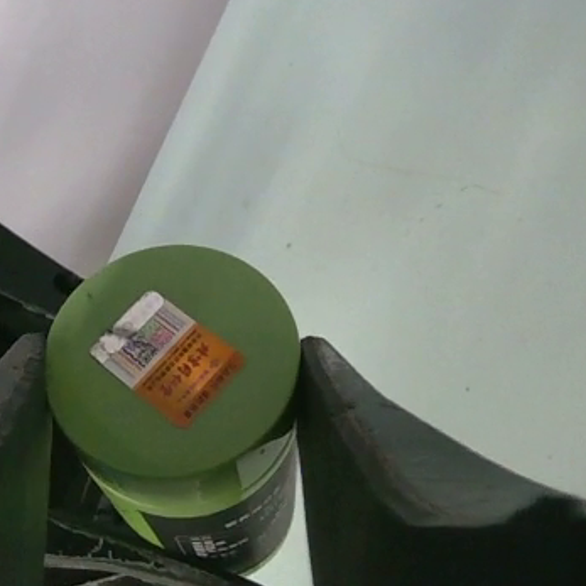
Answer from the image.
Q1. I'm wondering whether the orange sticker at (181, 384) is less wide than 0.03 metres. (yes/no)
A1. yes

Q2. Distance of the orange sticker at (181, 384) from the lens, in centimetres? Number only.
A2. 12.8

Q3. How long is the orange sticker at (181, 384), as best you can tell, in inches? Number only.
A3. 0.7

